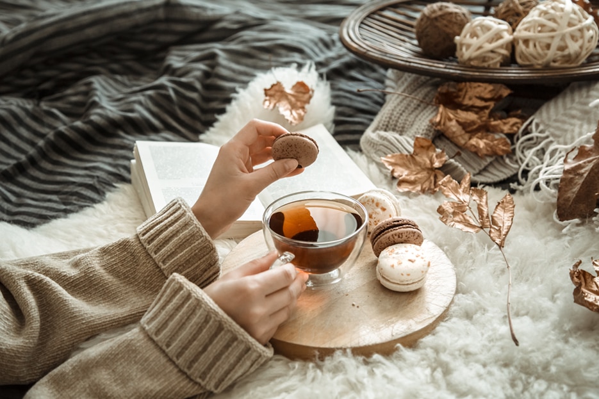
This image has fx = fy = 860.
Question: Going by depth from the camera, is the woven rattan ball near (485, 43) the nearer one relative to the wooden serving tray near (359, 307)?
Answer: no

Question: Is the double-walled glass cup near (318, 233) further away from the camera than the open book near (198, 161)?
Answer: no

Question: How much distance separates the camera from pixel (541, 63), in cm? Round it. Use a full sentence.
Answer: Pixel (541, 63) lies at roughly 104 cm from the camera.

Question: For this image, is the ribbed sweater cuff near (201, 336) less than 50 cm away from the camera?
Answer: no

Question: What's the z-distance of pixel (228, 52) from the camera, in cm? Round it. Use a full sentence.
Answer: From the viewpoint of this photo, pixel (228, 52) is 128 cm away.

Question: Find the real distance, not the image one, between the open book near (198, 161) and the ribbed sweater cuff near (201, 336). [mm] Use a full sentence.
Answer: Measured point to point, the open book near (198, 161) and the ribbed sweater cuff near (201, 336) are 333 mm apart.

